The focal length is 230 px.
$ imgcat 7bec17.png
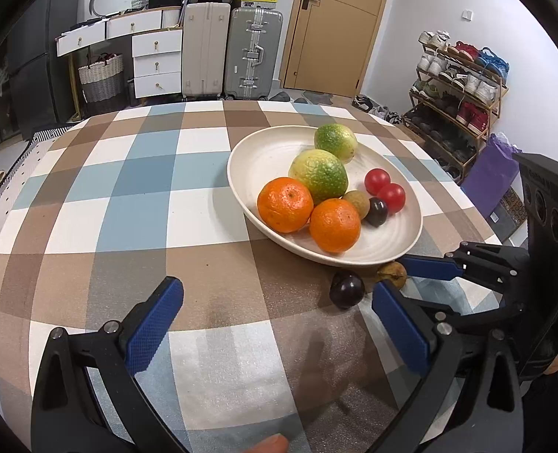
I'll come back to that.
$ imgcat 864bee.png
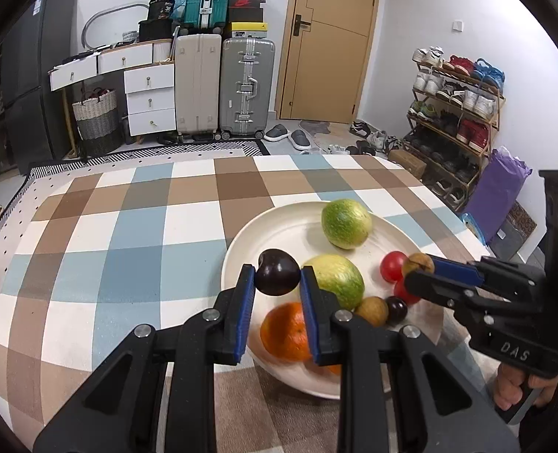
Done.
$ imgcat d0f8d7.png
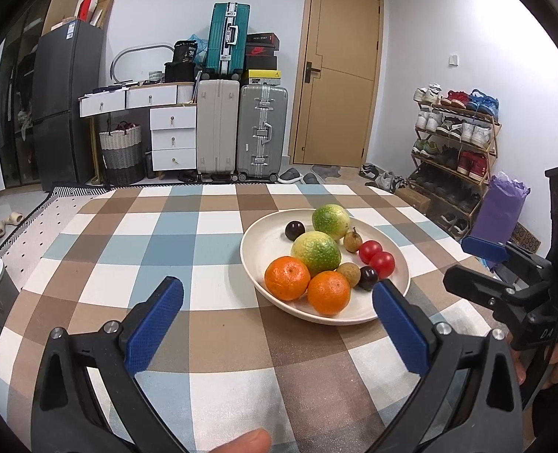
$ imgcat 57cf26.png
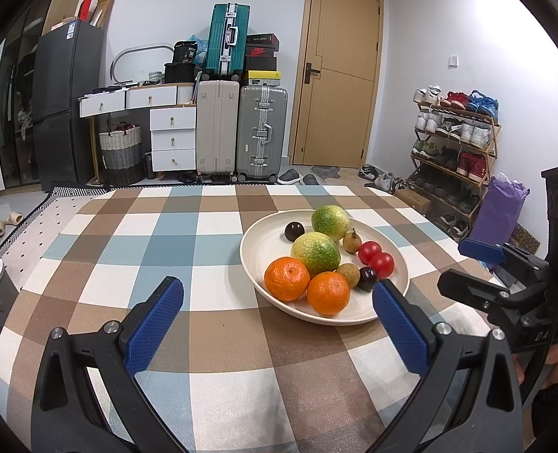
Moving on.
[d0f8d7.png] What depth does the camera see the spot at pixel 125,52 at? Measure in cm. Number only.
117.8
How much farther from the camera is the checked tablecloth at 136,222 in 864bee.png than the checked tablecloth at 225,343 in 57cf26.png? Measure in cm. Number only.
5.5
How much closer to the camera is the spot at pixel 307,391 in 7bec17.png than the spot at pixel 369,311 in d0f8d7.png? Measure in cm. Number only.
9.1
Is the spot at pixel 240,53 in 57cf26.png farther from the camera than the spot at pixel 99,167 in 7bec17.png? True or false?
True.
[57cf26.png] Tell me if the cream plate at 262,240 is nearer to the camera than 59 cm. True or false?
True.
